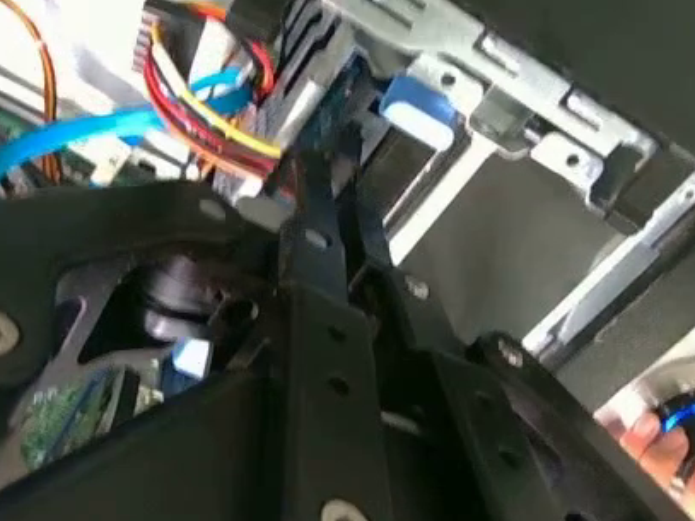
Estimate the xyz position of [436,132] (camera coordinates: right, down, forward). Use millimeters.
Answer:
(19, -27, 147)

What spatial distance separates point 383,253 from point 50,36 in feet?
0.735

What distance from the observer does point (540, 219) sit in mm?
225

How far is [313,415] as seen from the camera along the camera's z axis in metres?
0.075

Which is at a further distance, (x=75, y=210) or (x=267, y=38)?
(x=267, y=38)

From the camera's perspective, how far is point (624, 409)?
1.400 feet

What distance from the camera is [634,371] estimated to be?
0.175m

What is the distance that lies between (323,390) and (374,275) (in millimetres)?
51

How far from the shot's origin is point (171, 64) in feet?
0.512

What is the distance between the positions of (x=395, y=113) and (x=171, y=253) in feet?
0.214

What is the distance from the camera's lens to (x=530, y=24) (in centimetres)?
12.5

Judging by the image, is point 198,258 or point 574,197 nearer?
point 198,258

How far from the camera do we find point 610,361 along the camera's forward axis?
0.172 metres

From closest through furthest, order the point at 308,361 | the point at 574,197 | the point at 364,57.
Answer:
the point at 308,361 → the point at 364,57 → the point at 574,197

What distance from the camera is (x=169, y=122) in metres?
0.156

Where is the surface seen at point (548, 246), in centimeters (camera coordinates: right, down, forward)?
(6.1, -0.4, 21.4)

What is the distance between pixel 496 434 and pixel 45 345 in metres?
0.056

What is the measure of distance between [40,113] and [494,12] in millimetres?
239

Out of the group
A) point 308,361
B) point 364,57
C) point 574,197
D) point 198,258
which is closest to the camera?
point 308,361

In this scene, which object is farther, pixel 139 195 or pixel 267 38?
pixel 267 38

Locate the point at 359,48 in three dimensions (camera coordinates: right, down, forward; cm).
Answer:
(0.3, -4.8, 15.3)

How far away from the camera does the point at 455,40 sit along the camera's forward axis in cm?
13.0

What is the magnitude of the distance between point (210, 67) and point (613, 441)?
0.768 ft
